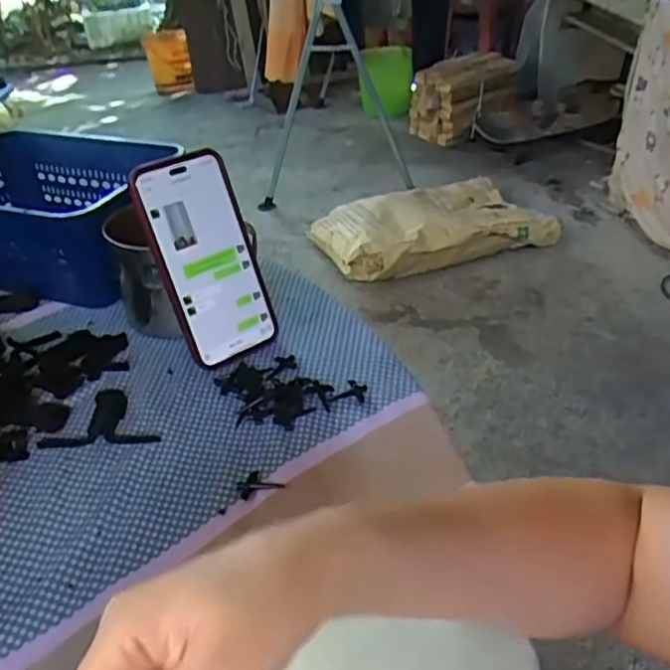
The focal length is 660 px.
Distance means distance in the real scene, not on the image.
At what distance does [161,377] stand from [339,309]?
0.165m

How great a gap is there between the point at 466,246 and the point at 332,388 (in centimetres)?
175.9

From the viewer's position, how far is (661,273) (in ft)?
7.251

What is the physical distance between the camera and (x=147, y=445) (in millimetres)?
457

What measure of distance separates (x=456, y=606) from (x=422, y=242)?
6.153 ft

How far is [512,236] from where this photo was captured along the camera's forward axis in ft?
7.323

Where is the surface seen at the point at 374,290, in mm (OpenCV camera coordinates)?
(127, -143, 2142)

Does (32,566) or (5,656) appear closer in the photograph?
(5,656)

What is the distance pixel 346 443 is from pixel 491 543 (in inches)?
6.25

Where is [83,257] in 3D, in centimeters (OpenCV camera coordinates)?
(-23.1, -7.1, 61.0)

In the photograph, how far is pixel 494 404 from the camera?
1673 mm

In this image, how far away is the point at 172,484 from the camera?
1.411 ft

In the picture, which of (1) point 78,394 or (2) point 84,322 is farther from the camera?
(2) point 84,322

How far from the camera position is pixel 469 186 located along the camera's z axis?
110.82 inches

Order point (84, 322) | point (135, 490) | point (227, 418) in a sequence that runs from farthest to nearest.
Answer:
point (84, 322) > point (227, 418) > point (135, 490)

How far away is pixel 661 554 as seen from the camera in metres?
0.310

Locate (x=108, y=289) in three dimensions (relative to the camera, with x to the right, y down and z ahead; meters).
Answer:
(-0.210, -0.042, 0.613)

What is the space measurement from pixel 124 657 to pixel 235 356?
0.328 metres

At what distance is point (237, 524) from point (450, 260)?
1.882 m

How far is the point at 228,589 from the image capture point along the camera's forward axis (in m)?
0.229

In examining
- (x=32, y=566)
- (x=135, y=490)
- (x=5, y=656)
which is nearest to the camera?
(x=5, y=656)

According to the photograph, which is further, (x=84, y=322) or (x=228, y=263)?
(x=84, y=322)

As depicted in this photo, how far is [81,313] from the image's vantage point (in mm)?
612
